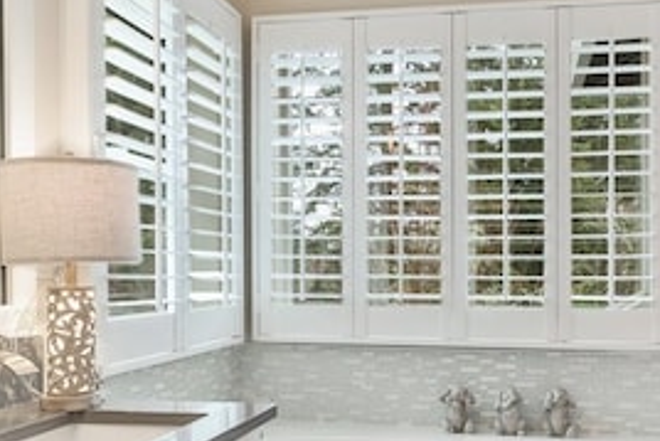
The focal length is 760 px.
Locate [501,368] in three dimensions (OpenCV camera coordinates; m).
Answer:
(0.66, 0.57, 2.81)

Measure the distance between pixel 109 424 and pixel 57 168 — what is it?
1.80 ft

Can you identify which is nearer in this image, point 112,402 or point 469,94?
point 112,402

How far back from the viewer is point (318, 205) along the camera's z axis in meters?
3.00

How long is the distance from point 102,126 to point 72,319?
558mm

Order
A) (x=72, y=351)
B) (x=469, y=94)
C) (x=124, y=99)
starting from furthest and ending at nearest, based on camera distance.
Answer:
(x=469, y=94), (x=124, y=99), (x=72, y=351)

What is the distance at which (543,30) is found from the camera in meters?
2.80

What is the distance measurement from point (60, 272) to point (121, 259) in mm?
263

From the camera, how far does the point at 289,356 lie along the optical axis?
10.0ft

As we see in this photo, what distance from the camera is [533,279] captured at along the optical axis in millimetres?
2713

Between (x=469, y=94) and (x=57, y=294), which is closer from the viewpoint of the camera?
(x=57, y=294)

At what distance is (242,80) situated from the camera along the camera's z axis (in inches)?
123

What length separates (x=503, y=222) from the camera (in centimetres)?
276

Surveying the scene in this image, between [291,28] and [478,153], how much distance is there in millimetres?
887

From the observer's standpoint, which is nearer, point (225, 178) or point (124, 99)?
point (124, 99)

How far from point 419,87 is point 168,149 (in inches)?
39.0

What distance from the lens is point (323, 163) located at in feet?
9.83

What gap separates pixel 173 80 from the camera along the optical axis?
2514 millimetres

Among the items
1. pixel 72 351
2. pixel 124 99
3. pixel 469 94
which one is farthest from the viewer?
pixel 469 94

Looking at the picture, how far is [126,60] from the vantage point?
2261 mm

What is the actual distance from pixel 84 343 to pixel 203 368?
39.9 inches

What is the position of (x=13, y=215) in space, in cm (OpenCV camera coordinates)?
(-64, 0, 168)

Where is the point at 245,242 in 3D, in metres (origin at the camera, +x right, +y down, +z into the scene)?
(-0.32, 0.10, 3.08)
